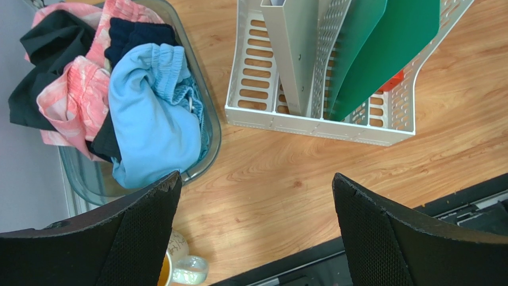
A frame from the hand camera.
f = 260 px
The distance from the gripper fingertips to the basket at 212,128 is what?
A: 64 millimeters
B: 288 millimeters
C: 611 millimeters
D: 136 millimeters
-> B
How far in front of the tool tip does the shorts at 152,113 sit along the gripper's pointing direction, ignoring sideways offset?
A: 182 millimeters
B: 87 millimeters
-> A
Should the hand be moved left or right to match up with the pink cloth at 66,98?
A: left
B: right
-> A
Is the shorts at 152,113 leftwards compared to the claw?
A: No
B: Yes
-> B
